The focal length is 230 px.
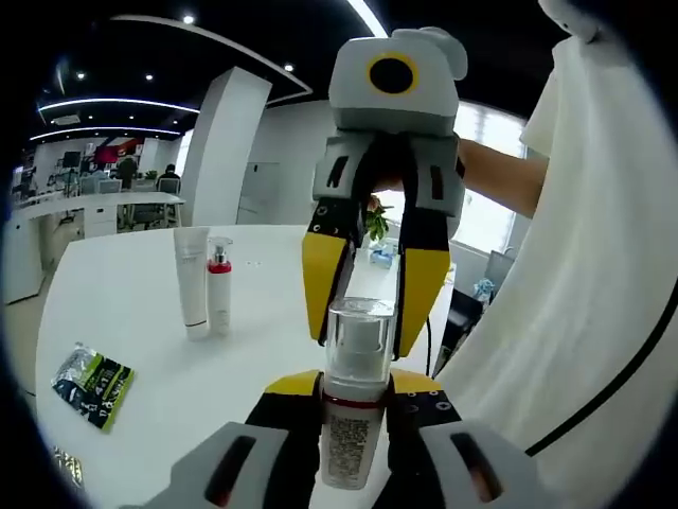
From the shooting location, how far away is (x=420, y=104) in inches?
3.75

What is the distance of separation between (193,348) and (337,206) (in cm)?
33.7

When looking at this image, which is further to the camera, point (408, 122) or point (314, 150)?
point (314, 150)

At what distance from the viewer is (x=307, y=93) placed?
262.4cm

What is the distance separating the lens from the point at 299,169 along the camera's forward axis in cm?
292.9

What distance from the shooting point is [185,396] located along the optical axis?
0.638 feet

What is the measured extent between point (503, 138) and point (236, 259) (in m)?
2.874

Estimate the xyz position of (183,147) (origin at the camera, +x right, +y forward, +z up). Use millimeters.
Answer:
(-3975, 3682, 2894)

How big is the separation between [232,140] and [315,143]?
115.8cm

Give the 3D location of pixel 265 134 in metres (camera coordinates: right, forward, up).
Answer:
(-1.418, 3.098, 2.268)

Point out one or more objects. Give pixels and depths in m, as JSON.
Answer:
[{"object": "pump bottle", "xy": [352, 419], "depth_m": 0.083}]

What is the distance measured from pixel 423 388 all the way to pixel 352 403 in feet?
0.103

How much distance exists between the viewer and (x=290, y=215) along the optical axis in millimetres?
3080

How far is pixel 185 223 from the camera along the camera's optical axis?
87.83 inches

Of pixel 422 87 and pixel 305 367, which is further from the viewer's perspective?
pixel 305 367

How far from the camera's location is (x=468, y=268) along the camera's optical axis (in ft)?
7.037

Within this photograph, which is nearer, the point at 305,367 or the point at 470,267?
the point at 305,367

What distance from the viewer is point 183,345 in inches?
10.78
